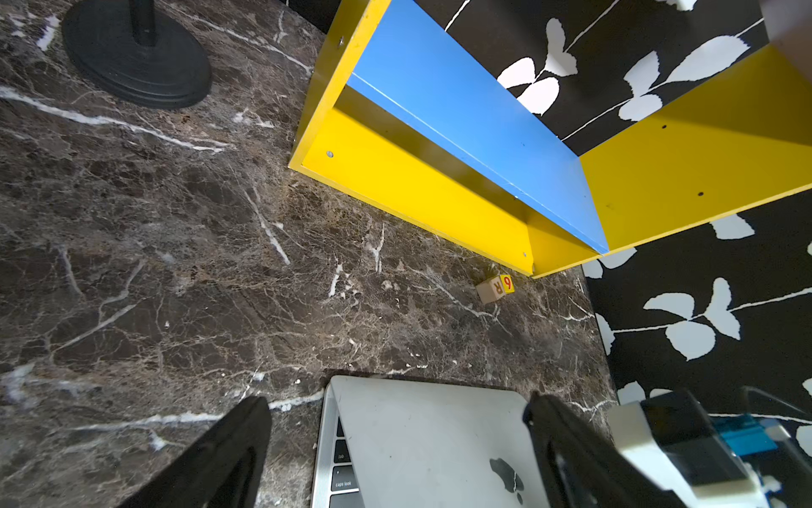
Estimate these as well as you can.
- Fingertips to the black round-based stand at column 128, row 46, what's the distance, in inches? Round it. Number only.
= 15
